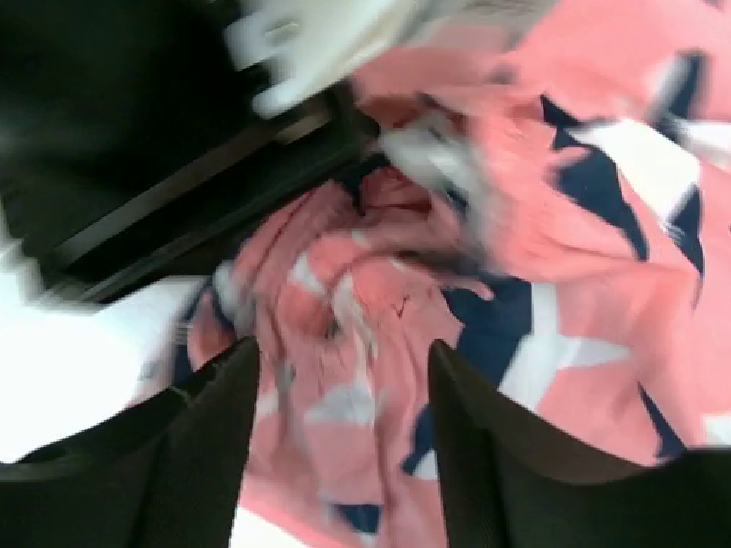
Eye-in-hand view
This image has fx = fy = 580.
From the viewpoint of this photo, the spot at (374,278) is 0.25 meters away.
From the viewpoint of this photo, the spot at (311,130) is 0.15 meters away.
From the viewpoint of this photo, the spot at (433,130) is 0.24 meters away.
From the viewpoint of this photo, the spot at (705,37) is 0.27 meters away.
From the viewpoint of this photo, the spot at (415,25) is 0.13 meters away.
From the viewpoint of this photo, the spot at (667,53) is 0.27 meters away.
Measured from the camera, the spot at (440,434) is 0.13 meters away.
